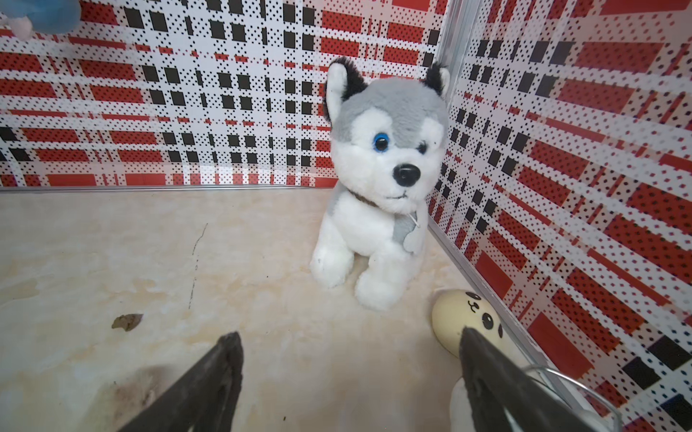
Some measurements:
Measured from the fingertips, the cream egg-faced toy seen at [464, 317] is 193 millimetres away.
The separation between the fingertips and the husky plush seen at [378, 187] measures 137 millimetres.
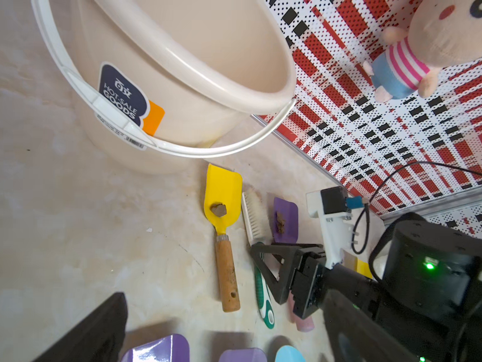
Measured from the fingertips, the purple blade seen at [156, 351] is 158 millimetres away.
